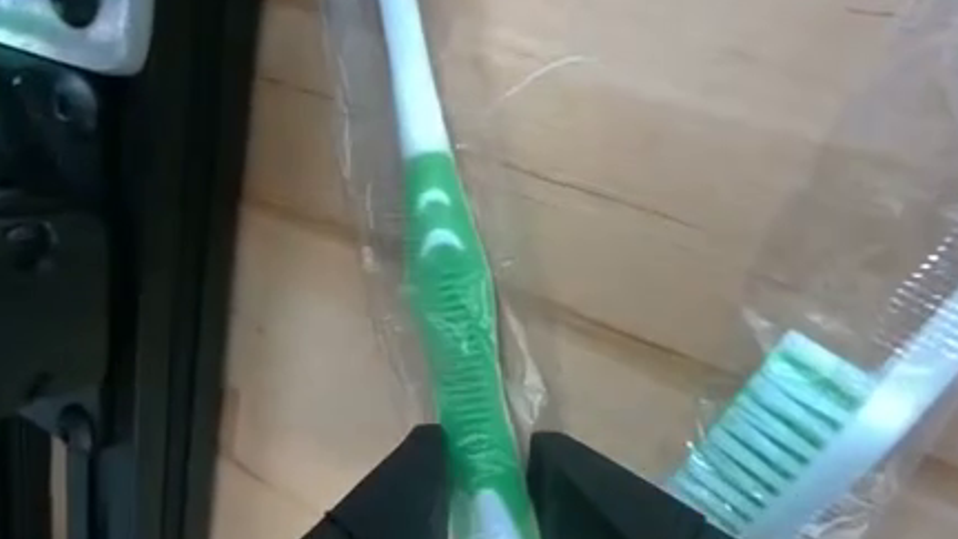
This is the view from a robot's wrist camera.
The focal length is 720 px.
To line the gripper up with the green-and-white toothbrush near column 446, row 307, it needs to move 0.8 cm to the left.
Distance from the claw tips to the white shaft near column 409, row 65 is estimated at 5.8 cm.
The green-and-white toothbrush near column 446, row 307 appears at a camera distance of 9.9 cm.
